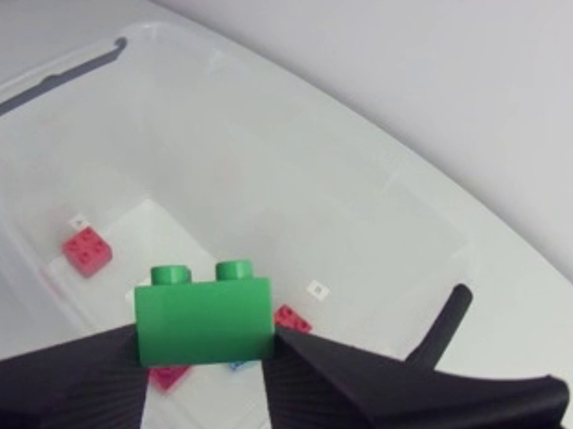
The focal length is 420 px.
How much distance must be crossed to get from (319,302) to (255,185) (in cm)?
10.0

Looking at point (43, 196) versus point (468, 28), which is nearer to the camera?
point (43, 196)

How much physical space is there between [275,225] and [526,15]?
0.357 metres

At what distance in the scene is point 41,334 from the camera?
29.0cm

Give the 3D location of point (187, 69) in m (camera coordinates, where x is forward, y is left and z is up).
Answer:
(0.285, 0.069, 0.106)

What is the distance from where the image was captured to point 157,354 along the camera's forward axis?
0.091 meters

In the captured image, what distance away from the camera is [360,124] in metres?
0.548

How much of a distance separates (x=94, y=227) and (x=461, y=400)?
0.362 m

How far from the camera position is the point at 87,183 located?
1.040 ft

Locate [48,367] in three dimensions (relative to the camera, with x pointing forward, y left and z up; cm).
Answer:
(5.5, 3.7, -2.4)

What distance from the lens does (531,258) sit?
0.481 metres

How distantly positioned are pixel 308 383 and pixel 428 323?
0.432 feet

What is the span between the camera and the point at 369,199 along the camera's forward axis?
24.4 cm

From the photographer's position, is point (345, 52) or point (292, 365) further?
point (345, 52)

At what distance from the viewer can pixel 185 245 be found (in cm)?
37.4

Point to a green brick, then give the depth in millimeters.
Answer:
(205,310), 95 millimeters

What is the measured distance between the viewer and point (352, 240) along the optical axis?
26.4 centimetres
